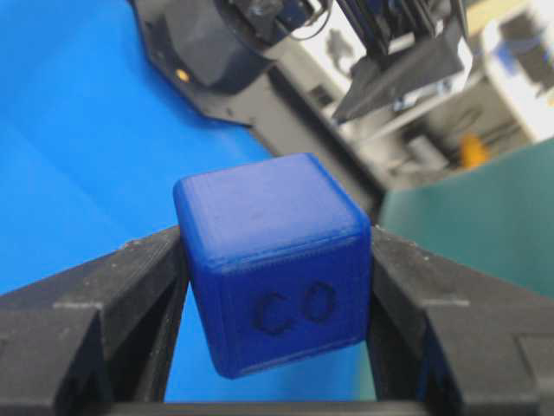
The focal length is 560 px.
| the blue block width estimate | 4 centimetres |
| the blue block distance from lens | 12 centimetres |
